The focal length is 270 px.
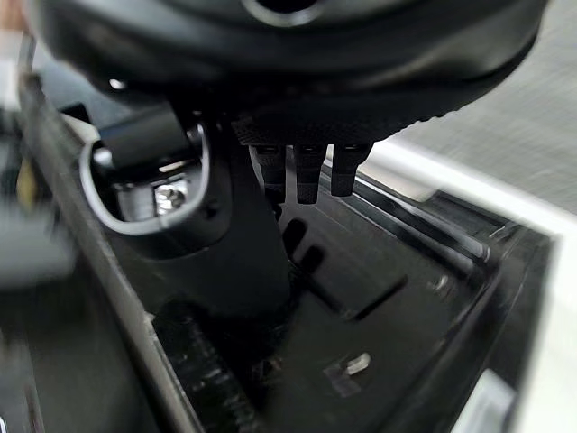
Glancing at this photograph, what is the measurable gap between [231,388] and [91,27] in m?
0.111

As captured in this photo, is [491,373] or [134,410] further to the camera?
[491,373]

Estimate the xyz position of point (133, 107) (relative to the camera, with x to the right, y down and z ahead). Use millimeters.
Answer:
(-31, -22, 53)

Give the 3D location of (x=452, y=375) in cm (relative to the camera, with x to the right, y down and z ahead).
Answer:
(7.2, 7.1, 12.3)

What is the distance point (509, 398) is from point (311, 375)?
3.94 inches

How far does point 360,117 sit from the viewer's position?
0.064 meters

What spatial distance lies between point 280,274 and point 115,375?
0.257ft

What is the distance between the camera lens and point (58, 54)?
47 millimetres

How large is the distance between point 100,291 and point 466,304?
0.672 ft

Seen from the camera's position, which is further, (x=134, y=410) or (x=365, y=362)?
(x=365, y=362)

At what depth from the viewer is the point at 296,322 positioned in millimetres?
138

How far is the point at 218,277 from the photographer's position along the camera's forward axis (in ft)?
0.287

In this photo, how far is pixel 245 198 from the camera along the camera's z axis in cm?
8.2

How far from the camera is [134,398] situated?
106mm

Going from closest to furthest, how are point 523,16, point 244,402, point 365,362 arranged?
point 523,16, point 244,402, point 365,362

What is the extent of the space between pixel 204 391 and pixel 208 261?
0.181 feet

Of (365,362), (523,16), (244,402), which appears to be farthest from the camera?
(365,362)

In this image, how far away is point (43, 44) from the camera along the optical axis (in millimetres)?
48

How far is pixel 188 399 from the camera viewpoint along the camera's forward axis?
3.89 inches

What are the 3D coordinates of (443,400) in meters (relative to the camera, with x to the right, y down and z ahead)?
(0.062, 0.075, 0.112)

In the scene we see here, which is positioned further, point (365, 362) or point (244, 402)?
point (365, 362)

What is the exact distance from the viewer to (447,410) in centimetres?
11.0

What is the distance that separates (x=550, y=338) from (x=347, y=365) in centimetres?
14.8
